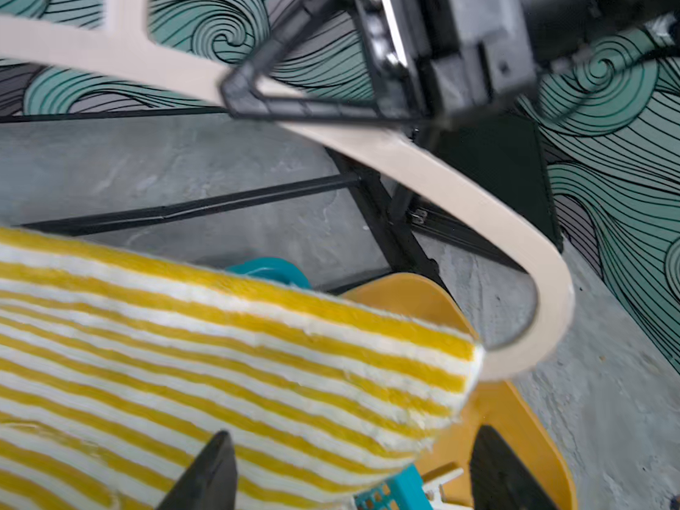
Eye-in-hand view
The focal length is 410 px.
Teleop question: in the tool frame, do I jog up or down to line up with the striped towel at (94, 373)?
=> Down
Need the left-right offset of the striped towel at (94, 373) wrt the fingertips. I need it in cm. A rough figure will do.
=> Left by 12 cm
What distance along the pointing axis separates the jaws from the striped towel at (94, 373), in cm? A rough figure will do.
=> Approx. 7 cm
